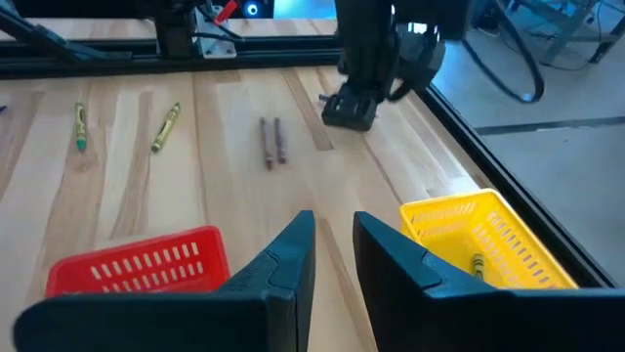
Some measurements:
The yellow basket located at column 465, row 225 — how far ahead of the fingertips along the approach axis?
Close to 19.5 cm.
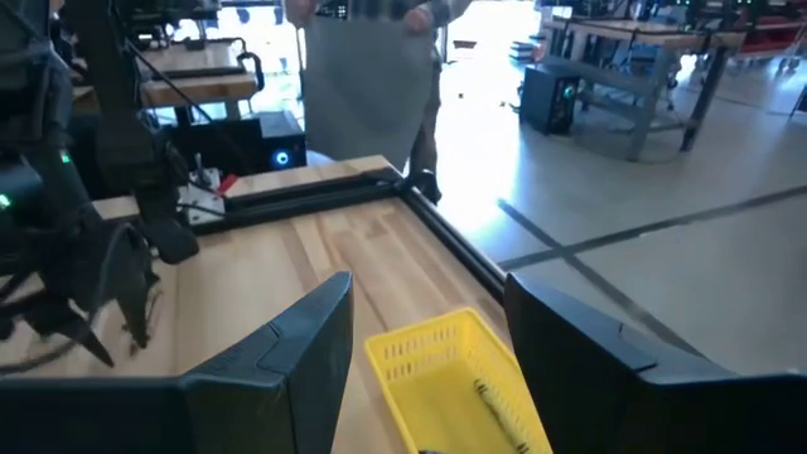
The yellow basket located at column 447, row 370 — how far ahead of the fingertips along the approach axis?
Close to 22.6 cm.
